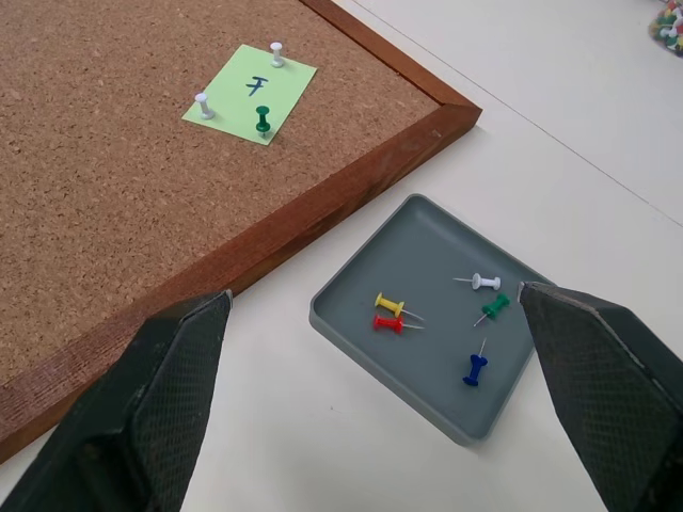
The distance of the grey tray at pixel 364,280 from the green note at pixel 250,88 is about 5.3 in.
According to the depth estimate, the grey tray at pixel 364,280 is 7.9 in from the camera.
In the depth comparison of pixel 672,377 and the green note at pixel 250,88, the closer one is pixel 672,377.
